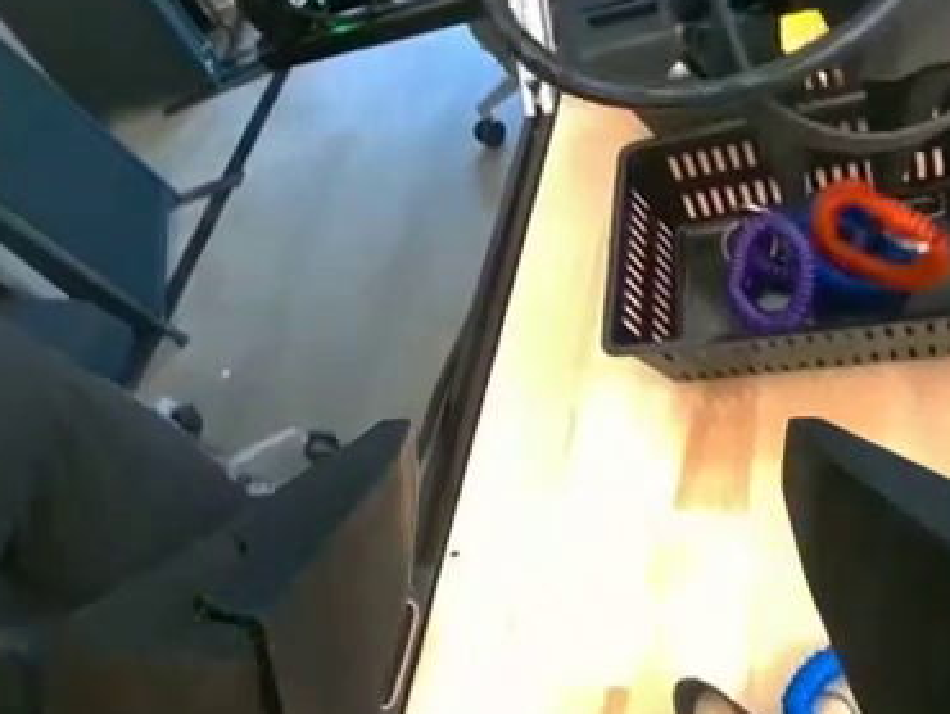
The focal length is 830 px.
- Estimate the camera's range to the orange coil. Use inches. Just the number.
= 13.3
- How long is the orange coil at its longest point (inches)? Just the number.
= 2.4
